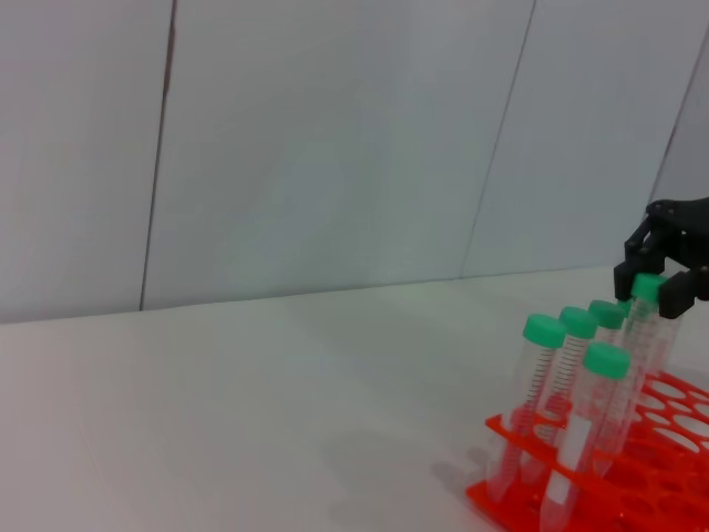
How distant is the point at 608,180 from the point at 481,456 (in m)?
0.59

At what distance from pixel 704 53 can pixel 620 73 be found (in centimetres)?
19.1

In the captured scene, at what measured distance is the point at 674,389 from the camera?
1.629ft

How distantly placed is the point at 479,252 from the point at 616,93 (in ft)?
0.89

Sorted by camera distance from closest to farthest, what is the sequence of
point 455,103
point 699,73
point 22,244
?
1. point 22,244
2. point 455,103
3. point 699,73

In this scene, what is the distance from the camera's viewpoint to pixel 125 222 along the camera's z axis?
518mm

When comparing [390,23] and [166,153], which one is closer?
[166,153]

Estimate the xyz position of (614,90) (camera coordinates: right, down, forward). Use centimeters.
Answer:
(33.1, -22.2, 84.5)

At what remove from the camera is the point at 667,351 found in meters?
0.49

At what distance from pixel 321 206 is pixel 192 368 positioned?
0.22 m

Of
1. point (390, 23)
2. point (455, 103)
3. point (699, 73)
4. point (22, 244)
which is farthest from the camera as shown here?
point (699, 73)

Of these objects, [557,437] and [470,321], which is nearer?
[557,437]

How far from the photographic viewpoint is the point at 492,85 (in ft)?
2.33

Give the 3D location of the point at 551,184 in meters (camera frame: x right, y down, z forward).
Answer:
(0.254, -0.105, 0.843)

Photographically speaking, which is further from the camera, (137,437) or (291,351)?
(291,351)

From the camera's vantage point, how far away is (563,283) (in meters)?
0.88

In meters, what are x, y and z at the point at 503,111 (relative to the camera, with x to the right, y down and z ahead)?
(0.170, -0.171, 0.735)

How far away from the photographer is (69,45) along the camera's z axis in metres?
0.45

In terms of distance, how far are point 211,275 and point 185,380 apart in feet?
0.48

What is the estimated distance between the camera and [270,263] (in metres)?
0.62

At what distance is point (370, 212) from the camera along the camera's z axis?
2.206 feet

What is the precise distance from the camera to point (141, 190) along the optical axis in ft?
1.69

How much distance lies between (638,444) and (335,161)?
1.159 ft
